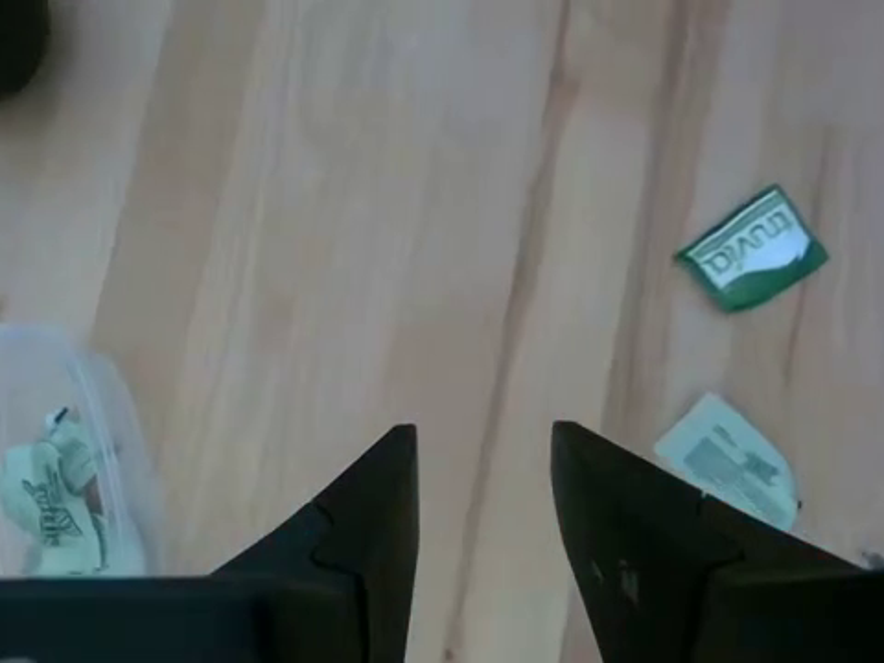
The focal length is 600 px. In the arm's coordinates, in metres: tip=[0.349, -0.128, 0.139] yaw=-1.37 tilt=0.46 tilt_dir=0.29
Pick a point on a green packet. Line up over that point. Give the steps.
Green packet: at (752, 249)
Going straight down, the gripper lands at: (465, 419)
Gap right in the picture ~ 0.119 m
Gap up in the picture ~ 0.071 m
Picture right, in the arm's axes = (cos(yaw), sin(yaw)) = (cos(-1.37), sin(-1.37)) = (0.199, -0.980)
Picture up, in the arm's axes = (-sin(yaw), cos(yaw)) = (0.980, 0.199)
Move = gap right * picture right + gap up * picture up = 0.119 * (0.199, -0.980) + 0.071 * (0.980, 0.199) = (0.093, -0.102) m
New position = tip + move = (0.349, -0.128) + (0.093, -0.102) = (0.442, -0.230) m
Distance to move = sqrt(0.093**2 + (-0.102)**2) = 0.138 m
Lined up before moving (within 0.02 m)? 0.138 >= 0.02, so no
